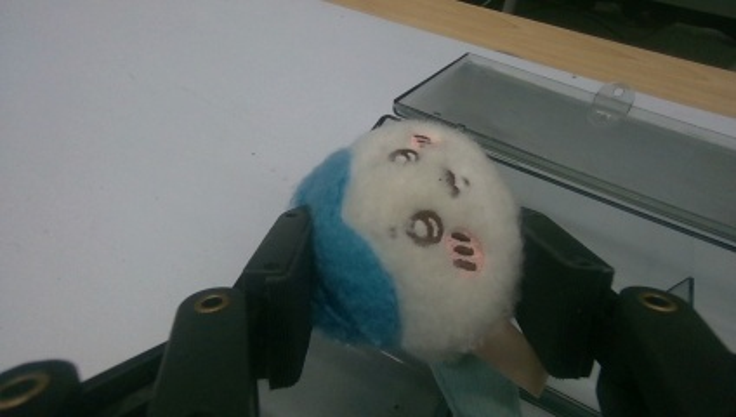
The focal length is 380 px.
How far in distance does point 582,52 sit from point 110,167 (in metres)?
0.316

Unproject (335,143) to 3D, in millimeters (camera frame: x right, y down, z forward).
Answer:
(-16, -34, 194)

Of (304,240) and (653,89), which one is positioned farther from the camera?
(653,89)

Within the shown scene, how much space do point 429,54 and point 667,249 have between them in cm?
17.5

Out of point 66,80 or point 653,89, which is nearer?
point 66,80

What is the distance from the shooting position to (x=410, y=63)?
0.779ft

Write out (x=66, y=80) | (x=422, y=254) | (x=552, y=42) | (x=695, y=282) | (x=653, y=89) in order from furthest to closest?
1. (x=552, y=42)
2. (x=653, y=89)
3. (x=66, y=80)
4. (x=695, y=282)
5. (x=422, y=254)

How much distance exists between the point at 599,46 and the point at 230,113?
0.904 ft

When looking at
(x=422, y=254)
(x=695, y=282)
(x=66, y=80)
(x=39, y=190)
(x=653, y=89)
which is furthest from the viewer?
(x=653, y=89)

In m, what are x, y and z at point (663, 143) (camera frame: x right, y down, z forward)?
(0.155, -0.035, 0.195)

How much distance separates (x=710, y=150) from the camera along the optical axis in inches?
7.61

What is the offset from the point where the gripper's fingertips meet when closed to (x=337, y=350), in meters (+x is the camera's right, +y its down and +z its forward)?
(-0.019, 0.040, 0.018)

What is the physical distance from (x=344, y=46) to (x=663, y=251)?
206 millimetres

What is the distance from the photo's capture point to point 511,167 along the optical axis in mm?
132

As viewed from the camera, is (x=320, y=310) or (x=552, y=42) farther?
(x=552, y=42)

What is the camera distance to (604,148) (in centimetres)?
19.2

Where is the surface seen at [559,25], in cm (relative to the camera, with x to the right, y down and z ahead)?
(77.4, -73.9, 149.8)

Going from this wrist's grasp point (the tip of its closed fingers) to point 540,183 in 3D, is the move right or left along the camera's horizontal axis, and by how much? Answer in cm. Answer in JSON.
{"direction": "right", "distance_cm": 5.2}

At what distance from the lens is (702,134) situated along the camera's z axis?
20.2 centimetres

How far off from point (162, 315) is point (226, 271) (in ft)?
0.088

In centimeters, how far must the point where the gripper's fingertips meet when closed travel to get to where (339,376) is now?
5.2

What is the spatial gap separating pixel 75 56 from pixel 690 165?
35.1 cm

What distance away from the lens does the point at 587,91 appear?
8.79 inches

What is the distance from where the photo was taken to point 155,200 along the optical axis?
169 mm

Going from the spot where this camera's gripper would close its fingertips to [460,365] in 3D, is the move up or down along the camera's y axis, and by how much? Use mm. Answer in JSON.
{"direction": "down", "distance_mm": 23}

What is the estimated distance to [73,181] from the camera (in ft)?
0.570

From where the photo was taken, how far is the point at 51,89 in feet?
0.697
